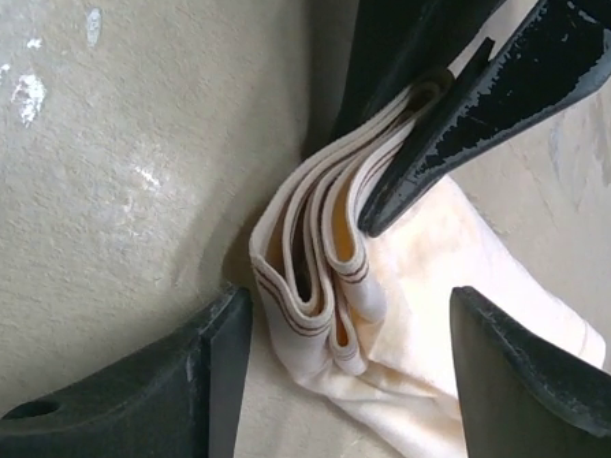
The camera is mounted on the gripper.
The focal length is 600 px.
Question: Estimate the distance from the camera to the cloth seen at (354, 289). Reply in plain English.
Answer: The depth is 0.155 m.

